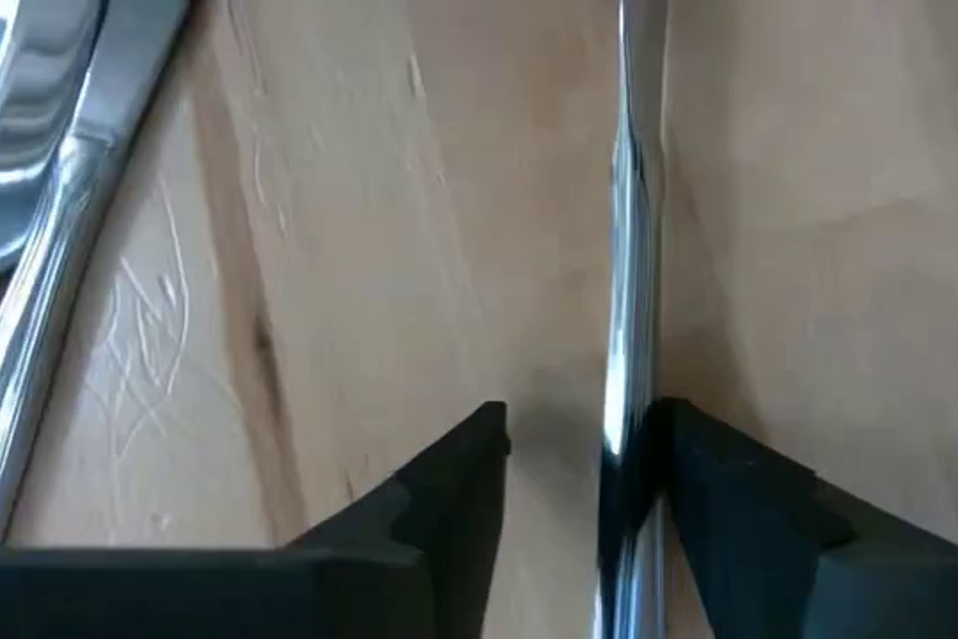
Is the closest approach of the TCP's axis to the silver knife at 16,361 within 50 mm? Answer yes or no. no
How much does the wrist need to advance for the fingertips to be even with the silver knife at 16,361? approx. 0.8 cm
